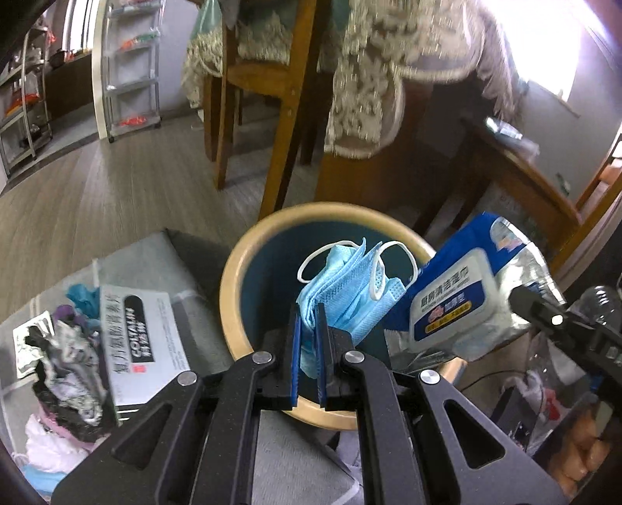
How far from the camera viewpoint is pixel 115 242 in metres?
0.51

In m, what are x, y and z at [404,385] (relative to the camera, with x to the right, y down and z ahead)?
(0.032, 0.044, 0.067)

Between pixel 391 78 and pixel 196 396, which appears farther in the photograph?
pixel 391 78

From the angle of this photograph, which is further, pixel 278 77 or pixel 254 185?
pixel 254 185

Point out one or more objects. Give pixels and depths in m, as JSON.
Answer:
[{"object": "blue face mask", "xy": [342, 295], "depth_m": 0.126}, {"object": "bin", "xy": [233, 280], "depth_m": 0.208}]

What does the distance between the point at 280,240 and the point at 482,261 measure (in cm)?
21.3

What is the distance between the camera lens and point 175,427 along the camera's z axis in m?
0.04

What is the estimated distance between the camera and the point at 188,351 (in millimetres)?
182

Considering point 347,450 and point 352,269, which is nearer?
point 352,269

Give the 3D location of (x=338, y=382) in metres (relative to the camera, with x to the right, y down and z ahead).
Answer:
(0.009, 0.039, 0.067)

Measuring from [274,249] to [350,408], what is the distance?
9.02 inches

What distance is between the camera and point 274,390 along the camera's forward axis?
6.3cm

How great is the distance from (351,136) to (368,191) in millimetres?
86

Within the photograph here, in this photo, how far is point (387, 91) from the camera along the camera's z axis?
22.9 cm

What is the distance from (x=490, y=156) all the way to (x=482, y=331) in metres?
0.46

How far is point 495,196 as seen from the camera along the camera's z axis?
2.935 feet

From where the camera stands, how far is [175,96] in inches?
43.10

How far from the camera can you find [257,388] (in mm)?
65
